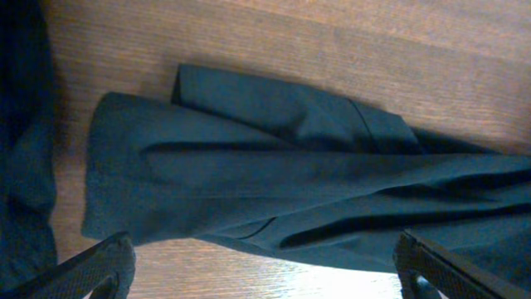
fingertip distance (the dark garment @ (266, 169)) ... 8.2 cm.
